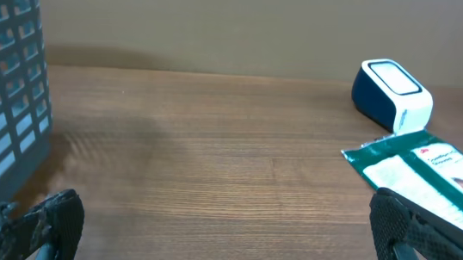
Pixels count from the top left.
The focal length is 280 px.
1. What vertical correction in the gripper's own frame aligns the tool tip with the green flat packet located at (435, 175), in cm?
Down by 15.0 centimeters
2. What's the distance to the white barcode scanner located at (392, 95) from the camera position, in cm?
44.4 centimeters
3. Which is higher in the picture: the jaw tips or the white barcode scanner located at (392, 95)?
The white barcode scanner located at (392, 95)
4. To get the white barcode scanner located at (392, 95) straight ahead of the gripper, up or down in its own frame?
Down
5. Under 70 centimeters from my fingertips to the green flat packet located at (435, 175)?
Yes
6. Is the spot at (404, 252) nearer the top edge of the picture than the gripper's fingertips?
No
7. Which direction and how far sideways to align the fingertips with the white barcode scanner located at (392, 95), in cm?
Right by 26.1 centimeters
